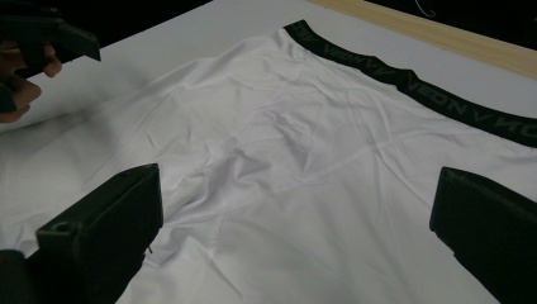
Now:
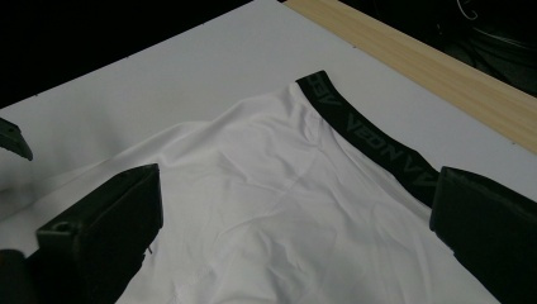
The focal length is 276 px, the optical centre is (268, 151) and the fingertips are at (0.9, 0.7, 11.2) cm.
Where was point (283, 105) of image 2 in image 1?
[274, 42]
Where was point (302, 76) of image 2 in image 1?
[287, 24]
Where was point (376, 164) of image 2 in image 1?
[347, 65]
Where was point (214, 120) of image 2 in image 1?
[221, 56]
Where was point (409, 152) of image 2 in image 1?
[370, 57]
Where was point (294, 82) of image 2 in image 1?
[282, 28]
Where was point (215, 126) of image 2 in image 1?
[224, 59]
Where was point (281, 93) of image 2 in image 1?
[273, 34]
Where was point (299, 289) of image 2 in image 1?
[299, 134]
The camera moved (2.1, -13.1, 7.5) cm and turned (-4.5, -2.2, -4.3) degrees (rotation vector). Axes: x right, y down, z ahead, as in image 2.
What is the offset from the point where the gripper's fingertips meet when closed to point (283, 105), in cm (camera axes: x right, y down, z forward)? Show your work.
In image 1: (274, 42)
Lens distortion: small
Without the rotation = (274, 42) rotated by (4.5, 2.2, 4.3) degrees = (294, 17)
Shift in y = 17 - 105 = -88 px
Pixels from centre = 17 - 151 = -134 px
Depth = (focal length * move down - pixels from centre * move ahead) / shift = (276 * (-13.1) - (-134) * 7.5) / (-88) = (-3615.6 - (-1005)) / (-88) = -2610.6 / (-88) = 29.7 cm
Right of the camera = (x - centre x) * depth / focal length = (283 - 268) * 29.7 / 276 = 1.6 cm
Down from the camera = (y - centre y) * depth / focal length = (105 - 151) * 29.7 / 276 = -5.0 cm
Offset = (right, down, depth) - fingertips = (1.6, -5.0, 29.7) - (0.9, 0.7, 11.2) = (0.7, -5.7, 18.5) cm
Is that point where the fingertips would close? no
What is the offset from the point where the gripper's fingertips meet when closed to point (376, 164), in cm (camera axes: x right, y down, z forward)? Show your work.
In image 1: (347, 65)
Lens distortion: small
Without the rotation = (347, 65) rotated by (4.5, 2.2, 4.3) degrees = (368, 46)
Shift in y = 46 - 164 = -118 px
Pixels from centre = 46 - 151 = -105 px
Depth = (focal length * move down - pixels from centre * move ahead) / shift = (276 * (-13.1) - (-105) * 7.5) / (-118) = (-3615.6 - (-787.5)) / (-118) = -2828.1 / (-118) = 24.0 cm
Right of the camera = (x - centre x) * depth / focal length = (376 - 268) * 24.0 / 276 = 9.4 cm
Down from the camera = (y - centre y) * depth / focal length = (164 - 151) * 24.0 / 276 = 1.1 cm
Offset = (right, down, depth) - fingertips = (9.4, 1.1, 24.0) - (0.9, 0.7, 11.2) = (8.5, 0.4, 12.8) cm
Is that point where the fingertips would close? no
